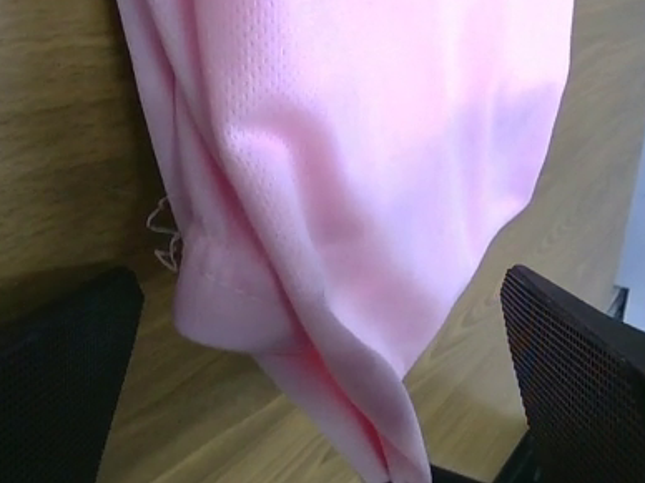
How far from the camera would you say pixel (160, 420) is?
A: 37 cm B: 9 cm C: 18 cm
C
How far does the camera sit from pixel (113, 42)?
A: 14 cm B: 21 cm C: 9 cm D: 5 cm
A
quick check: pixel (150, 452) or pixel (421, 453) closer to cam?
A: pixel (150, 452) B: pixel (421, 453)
B
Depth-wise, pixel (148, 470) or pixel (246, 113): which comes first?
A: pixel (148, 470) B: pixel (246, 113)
B
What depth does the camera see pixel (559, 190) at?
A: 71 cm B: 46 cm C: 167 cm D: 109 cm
B
